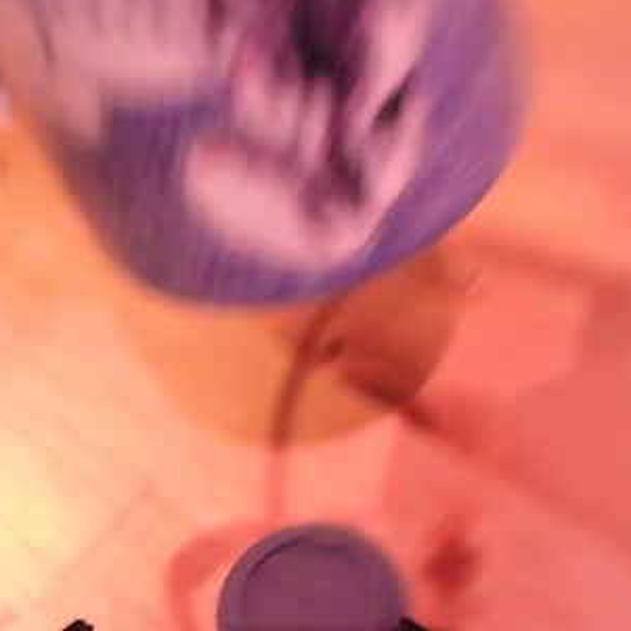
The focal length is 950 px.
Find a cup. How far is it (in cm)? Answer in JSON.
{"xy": [235, 112], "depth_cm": 12.4}
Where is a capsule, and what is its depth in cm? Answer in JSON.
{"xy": [311, 608], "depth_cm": 18.0}
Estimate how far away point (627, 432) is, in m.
0.225
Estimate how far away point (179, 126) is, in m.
0.126
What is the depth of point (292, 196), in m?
0.134
